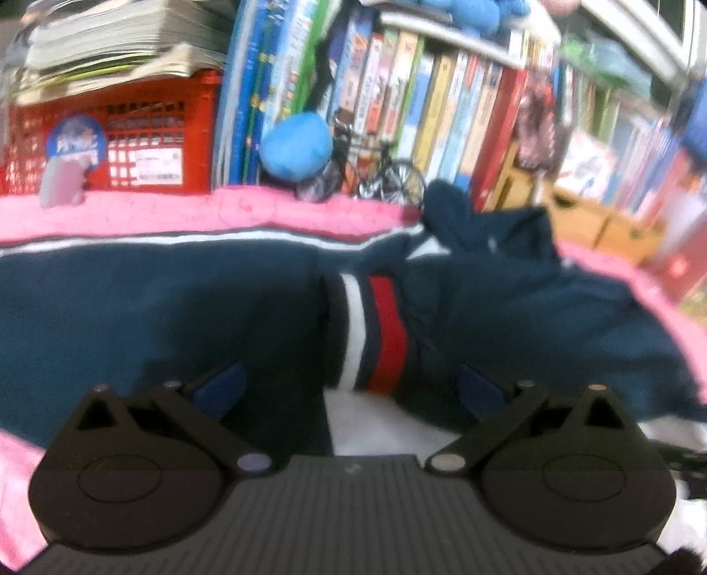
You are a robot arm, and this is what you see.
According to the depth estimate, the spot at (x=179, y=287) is 19.3cm from the camera.
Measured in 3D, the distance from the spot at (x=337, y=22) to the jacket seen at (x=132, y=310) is 33.5cm.
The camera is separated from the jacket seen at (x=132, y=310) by 17.5cm.
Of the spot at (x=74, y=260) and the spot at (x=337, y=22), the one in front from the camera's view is the spot at (x=74, y=260).
